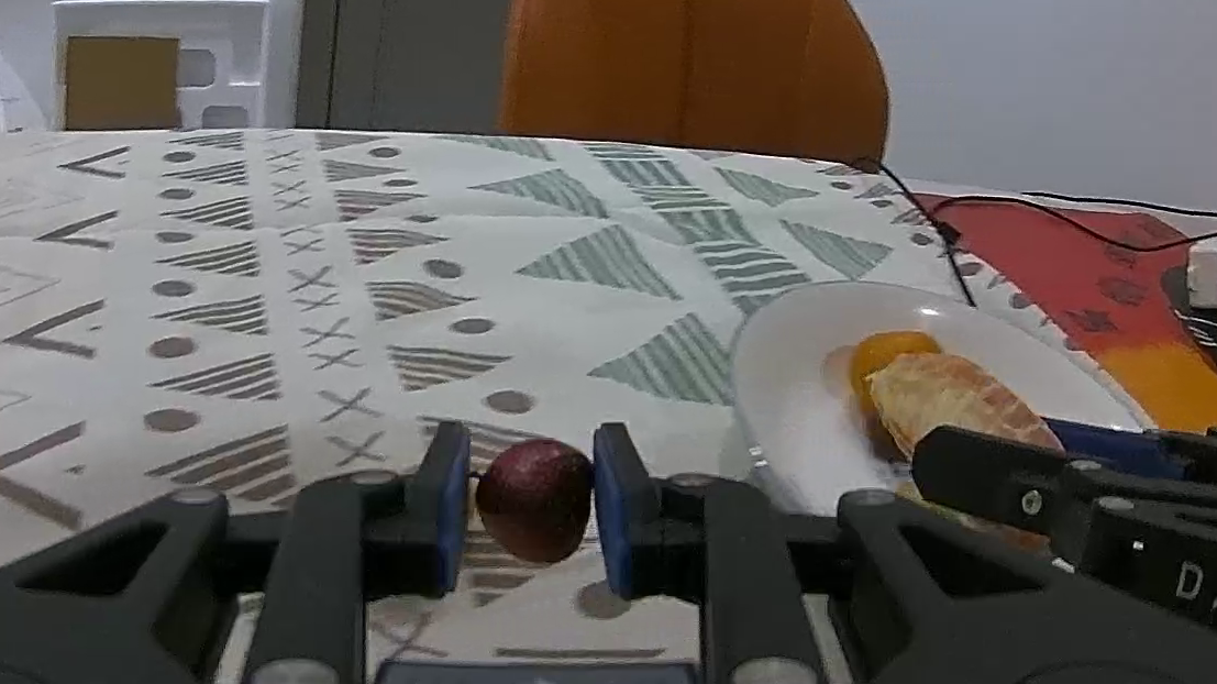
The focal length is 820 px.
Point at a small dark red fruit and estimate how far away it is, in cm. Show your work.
Position in the image: (535, 497)
Endpoints: (521, 560), (546, 438)
Size in pixels = √((546 − 521)² + (560 − 438)²) = 125 px
Real size ≈ 2.1 cm
Depth = focal length × real size / size in pixels = 820 × 2.1 / 125 = 13.8 cm
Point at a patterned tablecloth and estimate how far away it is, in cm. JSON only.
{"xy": [214, 283], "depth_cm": 34.2}
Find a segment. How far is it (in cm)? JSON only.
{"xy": [962, 411], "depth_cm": 18.0}
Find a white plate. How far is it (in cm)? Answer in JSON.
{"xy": [786, 384], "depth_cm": 31.1}
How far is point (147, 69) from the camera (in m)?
1.493
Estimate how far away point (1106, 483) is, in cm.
12.2
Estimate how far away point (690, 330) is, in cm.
36.9
